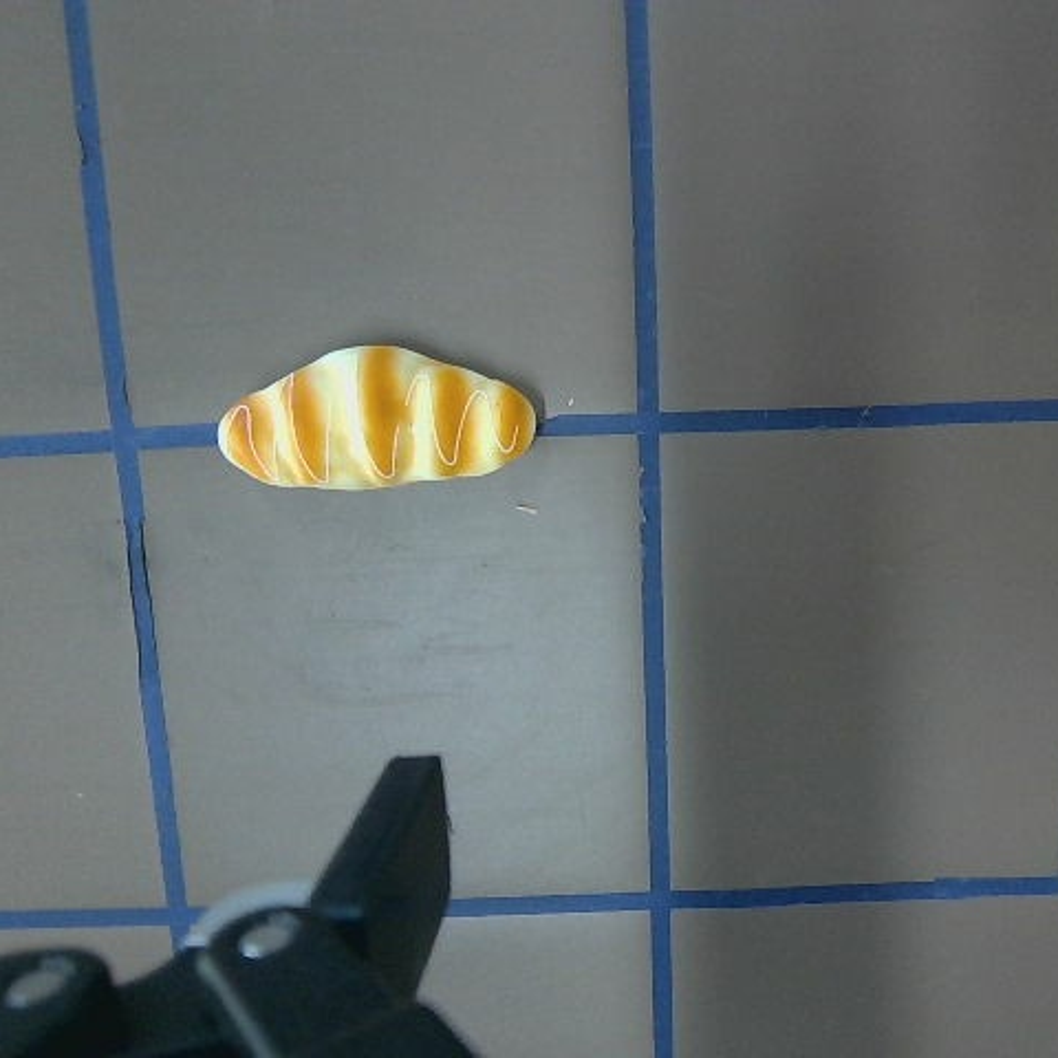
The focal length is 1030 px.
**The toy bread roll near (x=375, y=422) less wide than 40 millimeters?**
no

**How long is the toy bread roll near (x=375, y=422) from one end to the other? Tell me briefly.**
From one end to the other, the toy bread roll near (x=375, y=422) is roughly 136 millimeters.

